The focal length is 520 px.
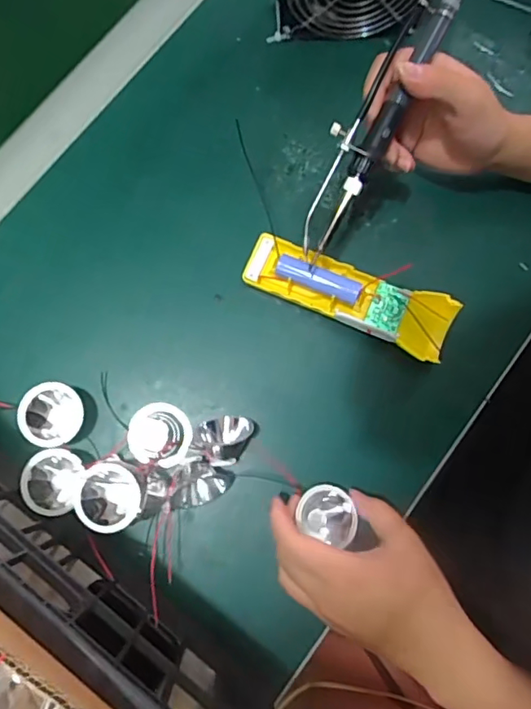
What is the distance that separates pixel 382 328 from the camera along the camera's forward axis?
0.388 metres

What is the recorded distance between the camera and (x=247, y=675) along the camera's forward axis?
1.202ft

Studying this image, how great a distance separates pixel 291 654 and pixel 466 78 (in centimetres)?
41.5

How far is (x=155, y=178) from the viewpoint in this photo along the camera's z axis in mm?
441

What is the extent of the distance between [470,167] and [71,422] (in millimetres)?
351

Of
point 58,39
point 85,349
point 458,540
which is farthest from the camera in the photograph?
point 58,39

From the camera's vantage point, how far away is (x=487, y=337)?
415 millimetres

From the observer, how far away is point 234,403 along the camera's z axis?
409 millimetres

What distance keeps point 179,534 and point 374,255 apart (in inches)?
10.56

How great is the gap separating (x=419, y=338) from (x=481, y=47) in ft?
0.896

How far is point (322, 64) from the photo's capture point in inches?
17.73

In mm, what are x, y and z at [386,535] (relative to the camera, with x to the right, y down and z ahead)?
(81, 120, 346)

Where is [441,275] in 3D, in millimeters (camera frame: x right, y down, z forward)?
(145, -65, 427)

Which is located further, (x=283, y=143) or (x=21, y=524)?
(x=283, y=143)

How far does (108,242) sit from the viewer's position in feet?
1.414

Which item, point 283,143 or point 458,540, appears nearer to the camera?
point 283,143

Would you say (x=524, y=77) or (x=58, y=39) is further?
(x=58, y=39)

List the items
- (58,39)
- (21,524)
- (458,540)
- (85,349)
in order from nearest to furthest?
(21,524), (85,349), (458,540), (58,39)

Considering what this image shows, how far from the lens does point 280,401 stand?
1.349ft

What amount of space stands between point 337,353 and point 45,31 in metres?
1.312

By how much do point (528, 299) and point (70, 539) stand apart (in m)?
0.396

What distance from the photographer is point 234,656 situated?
0.370 metres

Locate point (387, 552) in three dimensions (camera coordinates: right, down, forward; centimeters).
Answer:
(7.8, 12.7, 33.3)
